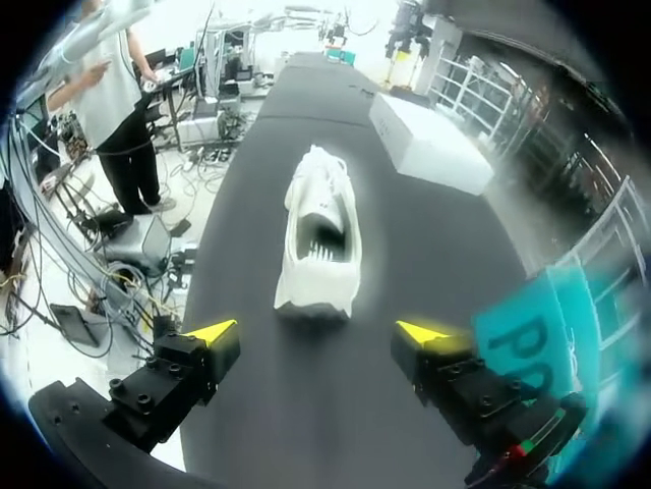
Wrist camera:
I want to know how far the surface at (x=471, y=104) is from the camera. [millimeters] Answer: 2487mm
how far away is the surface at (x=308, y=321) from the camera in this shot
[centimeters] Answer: 24.5cm
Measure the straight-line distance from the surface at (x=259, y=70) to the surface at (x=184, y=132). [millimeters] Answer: 2561mm
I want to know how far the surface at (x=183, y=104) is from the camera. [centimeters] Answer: 162.3cm
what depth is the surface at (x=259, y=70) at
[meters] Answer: 2.874m
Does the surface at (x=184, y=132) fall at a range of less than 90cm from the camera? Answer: no
